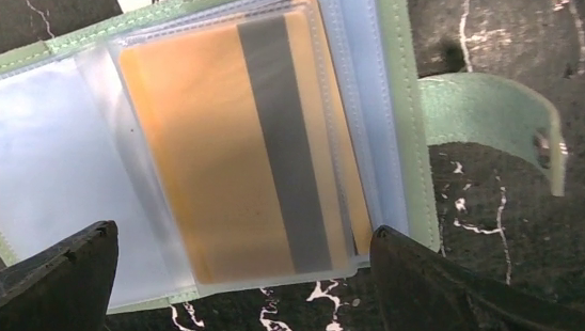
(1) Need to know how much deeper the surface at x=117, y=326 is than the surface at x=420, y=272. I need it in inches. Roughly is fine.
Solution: approx. 3 in
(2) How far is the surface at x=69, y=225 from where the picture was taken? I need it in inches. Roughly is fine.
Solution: approx. 6 in
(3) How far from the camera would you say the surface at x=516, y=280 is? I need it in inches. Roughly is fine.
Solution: approx. 7 in
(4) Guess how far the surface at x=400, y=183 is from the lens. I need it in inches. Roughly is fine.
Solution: approx. 6 in
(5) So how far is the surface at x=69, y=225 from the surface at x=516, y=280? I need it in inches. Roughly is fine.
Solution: approx. 6 in
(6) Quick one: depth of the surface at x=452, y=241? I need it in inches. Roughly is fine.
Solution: approx. 6 in
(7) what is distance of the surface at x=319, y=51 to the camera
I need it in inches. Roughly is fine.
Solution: approx. 5 in
